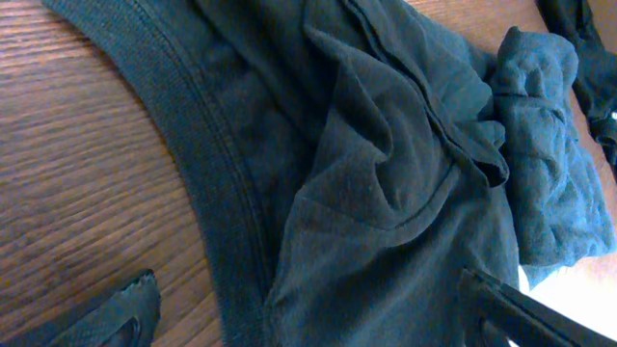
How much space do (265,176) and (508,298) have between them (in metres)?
0.089

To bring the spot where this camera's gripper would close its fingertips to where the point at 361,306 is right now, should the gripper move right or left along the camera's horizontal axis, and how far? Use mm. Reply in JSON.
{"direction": "right", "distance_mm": 21}

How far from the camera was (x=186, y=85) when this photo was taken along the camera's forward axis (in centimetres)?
11.6

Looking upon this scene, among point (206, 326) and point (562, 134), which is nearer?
point (206, 326)

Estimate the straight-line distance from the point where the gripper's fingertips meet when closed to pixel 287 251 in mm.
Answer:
16

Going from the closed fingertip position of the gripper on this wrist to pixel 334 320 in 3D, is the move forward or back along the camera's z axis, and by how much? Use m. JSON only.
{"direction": "forward", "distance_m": 0.020}

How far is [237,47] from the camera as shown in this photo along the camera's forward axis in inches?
5.09

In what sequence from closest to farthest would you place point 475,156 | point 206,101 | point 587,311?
point 206,101 < point 475,156 < point 587,311

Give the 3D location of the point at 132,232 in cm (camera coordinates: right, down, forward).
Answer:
(-5.7, 1.9, 10.0)

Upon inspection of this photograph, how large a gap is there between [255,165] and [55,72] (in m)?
0.071

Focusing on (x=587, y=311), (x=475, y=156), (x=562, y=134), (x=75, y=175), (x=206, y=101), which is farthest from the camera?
(x=587, y=311)

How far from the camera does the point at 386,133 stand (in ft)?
0.412

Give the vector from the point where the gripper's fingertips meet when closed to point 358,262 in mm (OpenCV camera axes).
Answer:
(20, 1, 29)

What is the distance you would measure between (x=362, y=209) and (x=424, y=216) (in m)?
0.046

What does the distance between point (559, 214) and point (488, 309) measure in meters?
0.211

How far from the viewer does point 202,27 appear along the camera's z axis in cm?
12.5

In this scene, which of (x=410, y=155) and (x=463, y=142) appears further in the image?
(x=463, y=142)

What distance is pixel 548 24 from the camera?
0.428m

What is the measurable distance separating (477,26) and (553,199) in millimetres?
168

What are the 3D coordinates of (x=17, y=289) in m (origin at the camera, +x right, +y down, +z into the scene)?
(-0.078, 0.031, 0.083)

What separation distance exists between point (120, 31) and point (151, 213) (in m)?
0.063

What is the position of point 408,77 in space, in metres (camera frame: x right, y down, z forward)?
(0.050, -0.049, 0.158)

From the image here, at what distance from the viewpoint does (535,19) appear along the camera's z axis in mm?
396

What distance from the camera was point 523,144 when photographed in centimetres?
22.4

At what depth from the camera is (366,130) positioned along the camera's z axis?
0.414ft

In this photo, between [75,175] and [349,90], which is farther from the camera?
[349,90]

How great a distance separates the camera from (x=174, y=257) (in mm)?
105
